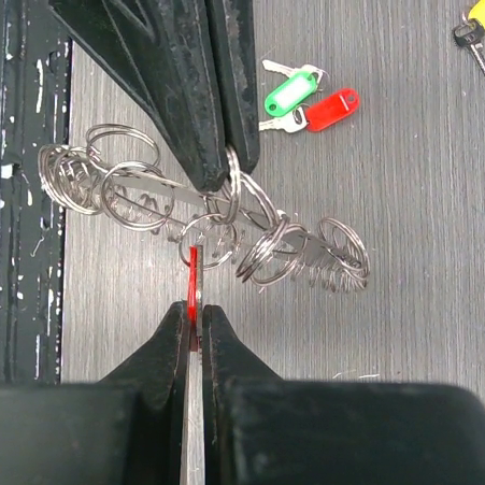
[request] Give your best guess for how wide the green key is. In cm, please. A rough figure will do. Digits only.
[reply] 2
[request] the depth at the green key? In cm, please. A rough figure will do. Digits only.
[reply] 36
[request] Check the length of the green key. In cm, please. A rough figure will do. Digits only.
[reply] 5
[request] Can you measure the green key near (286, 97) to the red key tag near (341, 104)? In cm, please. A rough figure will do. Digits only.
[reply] 5
